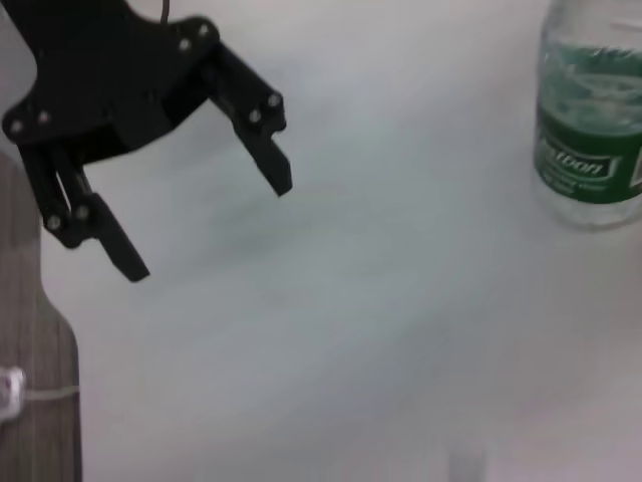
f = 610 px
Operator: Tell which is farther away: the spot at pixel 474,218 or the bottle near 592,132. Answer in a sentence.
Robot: From the camera's viewpoint, the farther of the spot at pixel 474,218 and the bottle near 592,132 is the spot at pixel 474,218.
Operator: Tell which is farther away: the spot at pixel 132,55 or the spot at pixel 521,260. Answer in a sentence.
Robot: From the camera's viewpoint, the farther of the spot at pixel 132,55 and the spot at pixel 521,260 is the spot at pixel 521,260.
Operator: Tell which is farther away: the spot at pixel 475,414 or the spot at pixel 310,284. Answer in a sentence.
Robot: From the camera's viewpoint, the farther of the spot at pixel 475,414 and the spot at pixel 310,284 is the spot at pixel 310,284.
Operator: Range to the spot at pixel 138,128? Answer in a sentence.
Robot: From the viewpoint of this photo, the spot at pixel 138,128 is 22.1 centimeters away.
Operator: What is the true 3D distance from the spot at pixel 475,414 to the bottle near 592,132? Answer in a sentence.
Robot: The real-world distance between the spot at pixel 475,414 and the bottle near 592,132 is approximately 13.6 centimeters.
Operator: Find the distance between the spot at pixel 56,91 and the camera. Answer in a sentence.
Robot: By my estimate, the spot at pixel 56,91 is 21.6 centimeters from the camera.
